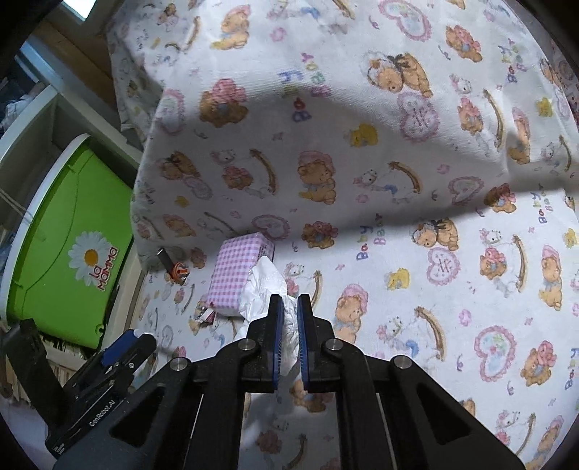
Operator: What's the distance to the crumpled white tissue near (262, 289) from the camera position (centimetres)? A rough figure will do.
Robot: Roughly 15 cm from the viewpoint.
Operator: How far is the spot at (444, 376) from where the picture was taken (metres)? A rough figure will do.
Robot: The spot at (444, 376) sits about 0.09 m away.
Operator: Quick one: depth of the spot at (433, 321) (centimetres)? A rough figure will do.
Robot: Approximately 11 cm.
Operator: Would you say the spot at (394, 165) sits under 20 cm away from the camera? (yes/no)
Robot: Yes.
